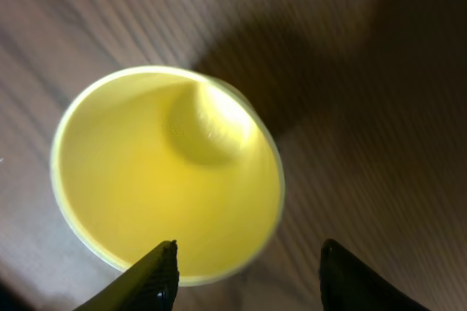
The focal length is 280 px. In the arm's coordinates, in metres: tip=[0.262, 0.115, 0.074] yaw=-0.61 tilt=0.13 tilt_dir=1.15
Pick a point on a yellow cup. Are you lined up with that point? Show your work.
Yellow cup: pixel (167, 168)
Where the gripper would land: (240, 238)
Offset right in the picture ≈ -0.041 m
Offset up in the picture ≈ 0.007 m
Picture right, in the arm's axes = (cos(yaw), sin(yaw)) = (cos(-0.61), sin(-0.61)) = (0.820, -0.573)
Picture up, in the arm's axes = (-sin(yaw), cos(yaw)) = (0.573, 0.820)
Move = offset right × picture right + offset up × picture up = -0.041 × (0.820, -0.573) + 0.007 × (0.573, 0.820) = (-0.030, 0.029) m
Target = tip + move = (0.262, 0.115) + (-0.030, 0.029) = (0.232, 0.144) m
Length of the move = √((-0.030)² + 0.029²) = 0.042 m
Lined up (within 0.02 m)? 0.042 ≥ 0.02, so no
